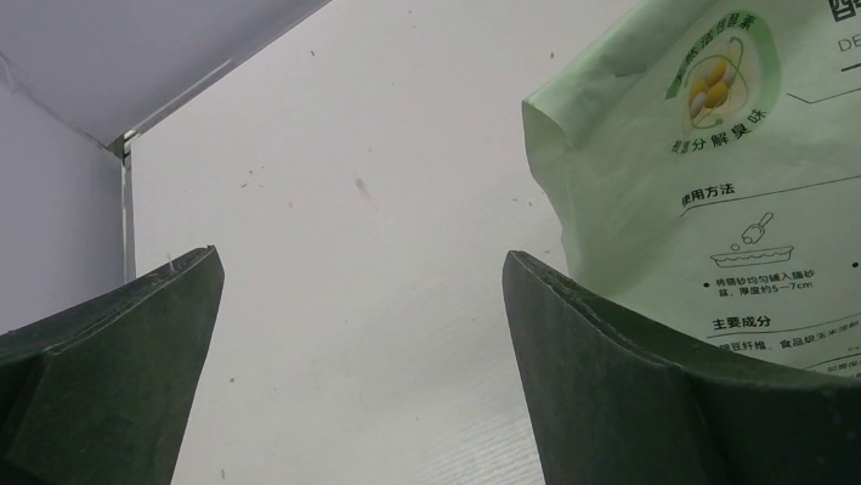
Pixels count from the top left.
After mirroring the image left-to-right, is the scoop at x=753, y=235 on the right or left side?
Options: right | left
left
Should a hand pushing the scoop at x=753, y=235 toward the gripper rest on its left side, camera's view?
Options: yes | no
no
